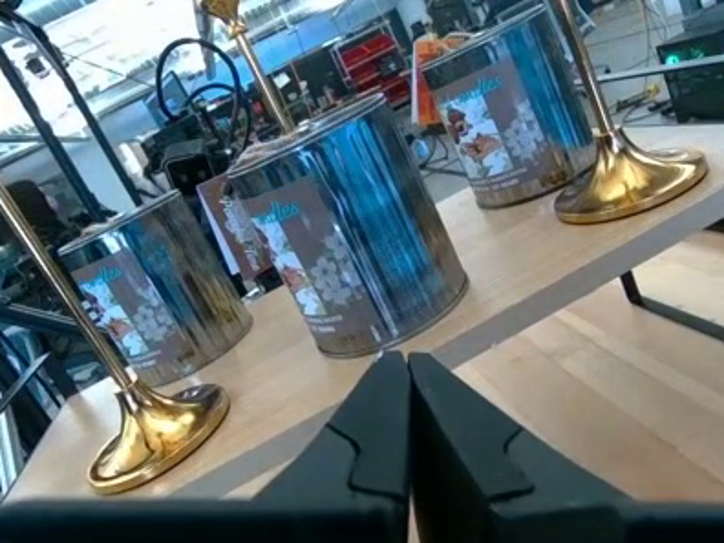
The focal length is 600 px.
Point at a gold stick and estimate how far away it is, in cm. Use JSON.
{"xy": [24, 227], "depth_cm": 22.7}
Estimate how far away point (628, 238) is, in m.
0.224
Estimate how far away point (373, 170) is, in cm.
22.1
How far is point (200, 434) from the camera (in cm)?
22.9
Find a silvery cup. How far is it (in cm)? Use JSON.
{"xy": [357, 227], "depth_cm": 22.2}
